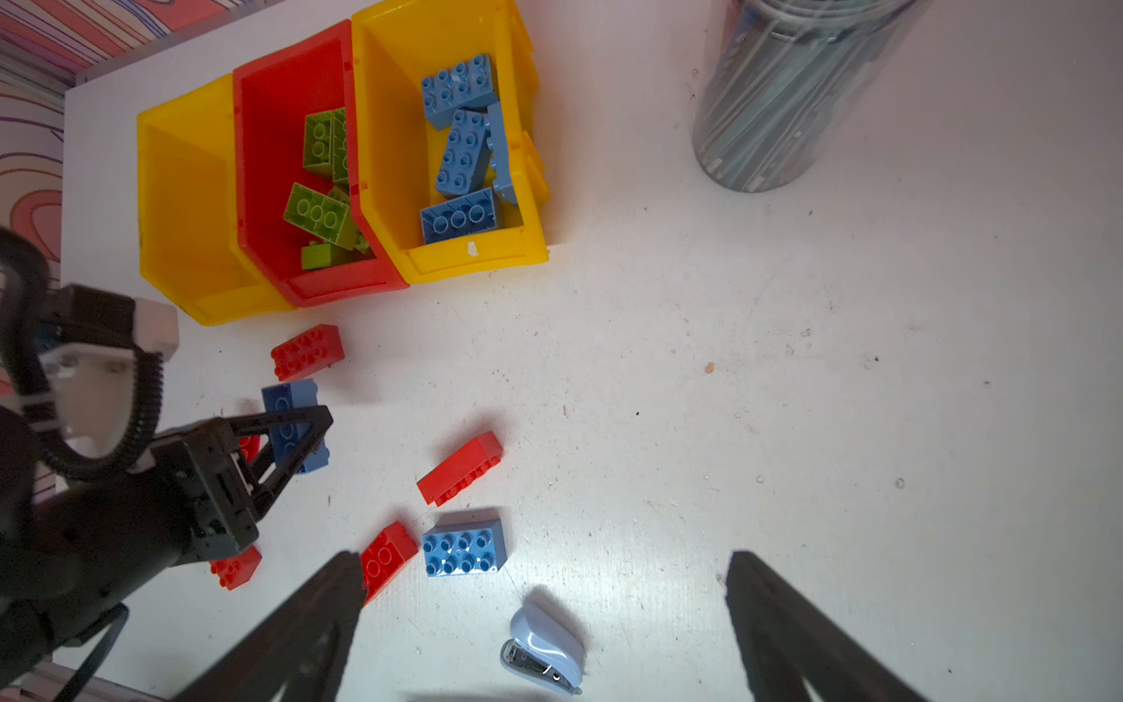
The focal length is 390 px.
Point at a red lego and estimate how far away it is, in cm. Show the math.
Position in the image: (481, 451)
Edges: (424, 497), (498, 441)
Size in the image = √((498 − 424)² + (497 − 441)²) = 93 px
Actual size ≈ 7.0 cm
Depth = focal length × actual size ÷ size in the image = 390 × 7.0 ÷ 93 = 29.4 cm
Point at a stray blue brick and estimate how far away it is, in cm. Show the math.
Position in the image: (465, 549)
Edges: (424, 554), (504, 544)
Size in the image = √((504 − 424)² + (554 − 544)²) = 81 px
Actual size ≈ 6.7 cm
Depth = focal length × actual size ÷ size in the image = 390 × 6.7 ÷ 81 = 32.3 cm
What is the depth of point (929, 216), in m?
0.24
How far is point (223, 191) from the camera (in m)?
0.42
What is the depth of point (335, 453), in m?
0.38
